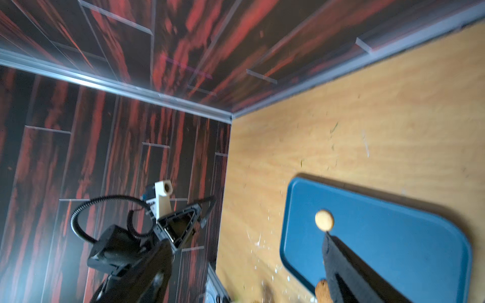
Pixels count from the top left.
What's the z-distance of the blue tray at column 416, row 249 from the camera? Round it. Say it as you would aloud.
twenty-four centimetres

What planar nudge makes the fingers point straight at the blue tray? Round it. Say it as you would aloud.
twenty-four centimetres right and fourteen centimetres down

